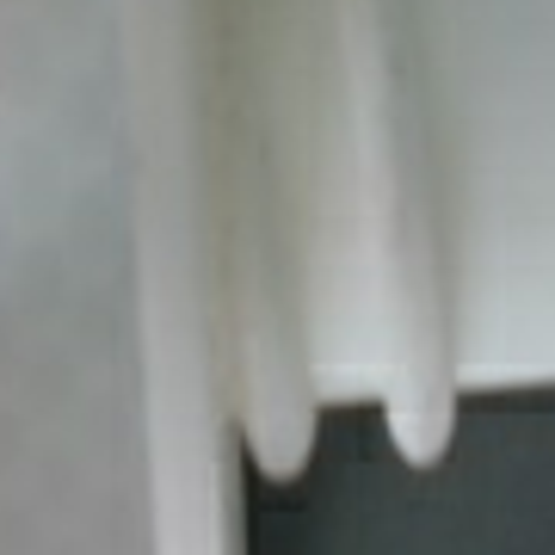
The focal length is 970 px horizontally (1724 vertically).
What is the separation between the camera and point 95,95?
97mm

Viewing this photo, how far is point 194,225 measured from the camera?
0.05 metres

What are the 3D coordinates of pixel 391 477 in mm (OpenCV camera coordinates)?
(13, 12, 110)

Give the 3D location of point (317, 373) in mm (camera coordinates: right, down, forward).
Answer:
(3, 4, 65)

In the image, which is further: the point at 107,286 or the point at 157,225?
the point at 107,286

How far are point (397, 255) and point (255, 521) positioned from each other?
5.2cm

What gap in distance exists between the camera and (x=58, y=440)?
0.11 m

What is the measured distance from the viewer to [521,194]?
65 millimetres

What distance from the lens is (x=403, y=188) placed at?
0.06 meters

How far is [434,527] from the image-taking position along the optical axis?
112 millimetres

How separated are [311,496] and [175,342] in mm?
57

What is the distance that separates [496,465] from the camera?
111 millimetres

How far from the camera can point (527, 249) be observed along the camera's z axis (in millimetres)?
65

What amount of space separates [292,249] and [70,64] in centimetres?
4.1

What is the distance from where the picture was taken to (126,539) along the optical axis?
4.28 inches

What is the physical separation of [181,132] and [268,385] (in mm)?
15

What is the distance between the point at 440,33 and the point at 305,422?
17 mm

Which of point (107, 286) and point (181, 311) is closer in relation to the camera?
point (181, 311)

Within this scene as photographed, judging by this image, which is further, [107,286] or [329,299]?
[107,286]

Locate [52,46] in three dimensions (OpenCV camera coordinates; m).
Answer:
(-0.022, -0.013, 0.095)
